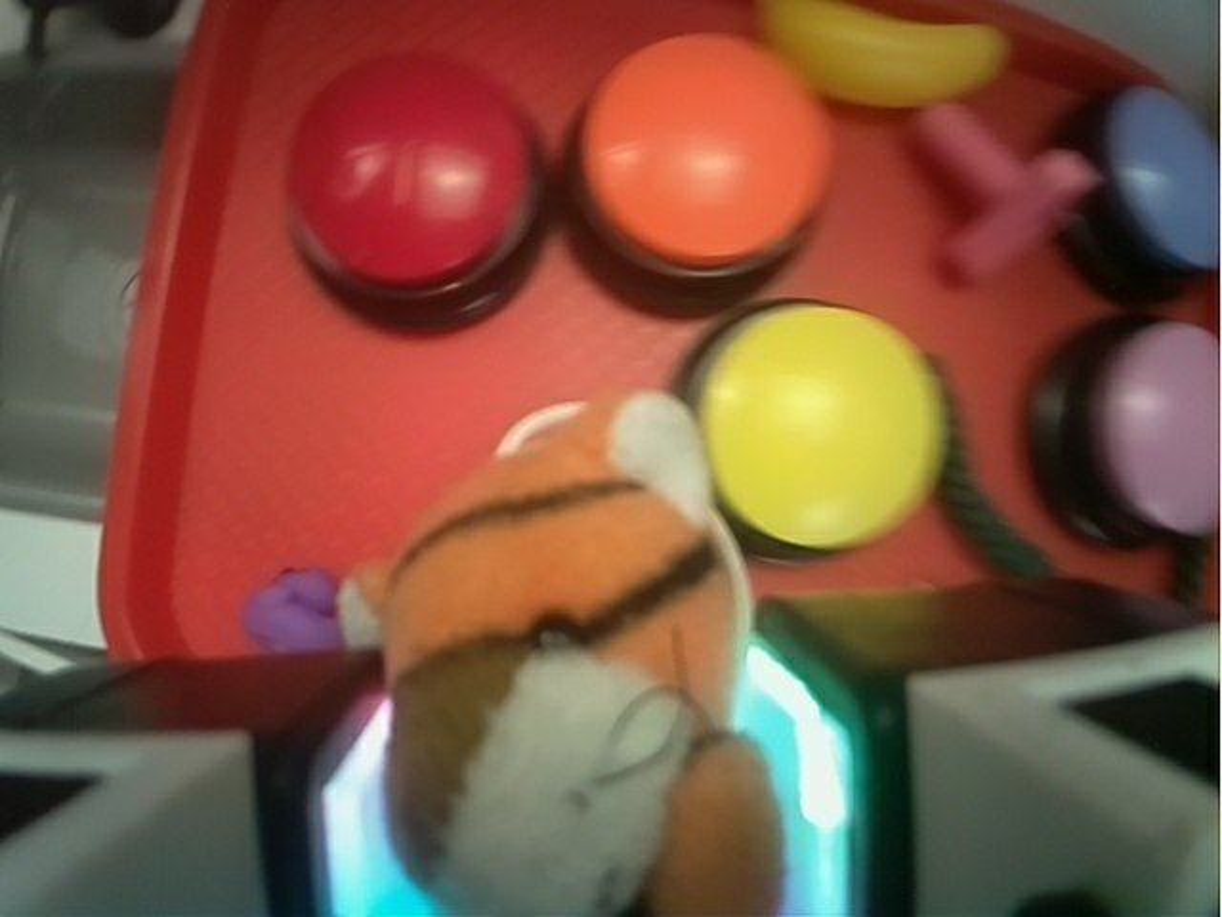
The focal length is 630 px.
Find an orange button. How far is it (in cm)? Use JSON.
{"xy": [707, 142], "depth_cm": 17.5}
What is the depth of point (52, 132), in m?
0.22
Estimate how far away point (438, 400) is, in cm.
21.0
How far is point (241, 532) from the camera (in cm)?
20.7
